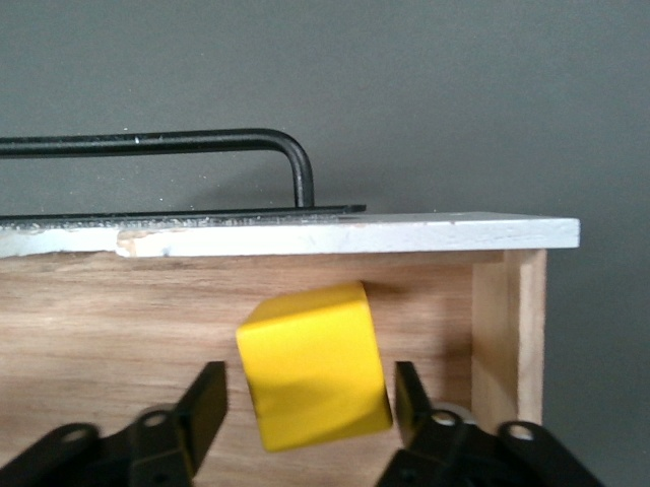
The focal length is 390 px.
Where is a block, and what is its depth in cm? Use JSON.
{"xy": [308, 344], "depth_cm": 14.0}
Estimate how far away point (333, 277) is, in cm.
19.0
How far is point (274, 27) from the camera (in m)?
0.28
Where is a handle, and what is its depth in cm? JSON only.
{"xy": [236, 139], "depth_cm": 14.8}
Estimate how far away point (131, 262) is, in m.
0.19
